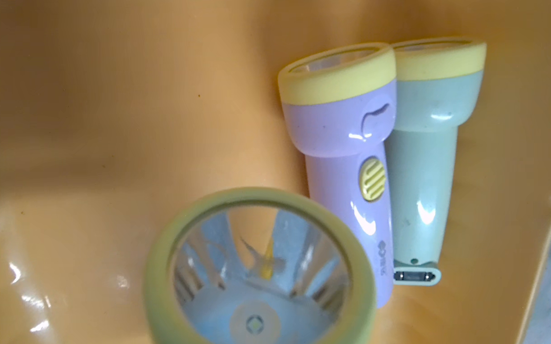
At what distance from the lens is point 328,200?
0.457ft

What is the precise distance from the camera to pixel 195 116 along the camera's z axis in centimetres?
13.2

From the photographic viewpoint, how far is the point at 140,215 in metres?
0.133

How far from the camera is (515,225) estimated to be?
0.158 m

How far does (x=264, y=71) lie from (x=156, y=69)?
0.048 meters

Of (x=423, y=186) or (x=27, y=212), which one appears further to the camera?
(x=423, y=186)

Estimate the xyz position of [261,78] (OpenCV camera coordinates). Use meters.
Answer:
(-0.007, -0.040, 0.140)

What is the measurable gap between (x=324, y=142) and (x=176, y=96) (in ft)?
0.213

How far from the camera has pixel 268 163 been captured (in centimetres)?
15.5

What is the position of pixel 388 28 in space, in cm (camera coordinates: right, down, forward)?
(5.7, -6.9, 16.1)

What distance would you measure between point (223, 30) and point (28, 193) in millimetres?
99

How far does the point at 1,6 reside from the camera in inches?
3.62

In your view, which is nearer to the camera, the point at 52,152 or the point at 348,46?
the point at 52,152

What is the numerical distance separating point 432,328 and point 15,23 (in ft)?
0.879

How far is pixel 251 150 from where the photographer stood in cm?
14.9

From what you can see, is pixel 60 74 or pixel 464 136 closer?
pixel 60 74

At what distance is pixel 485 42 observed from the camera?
0.136m
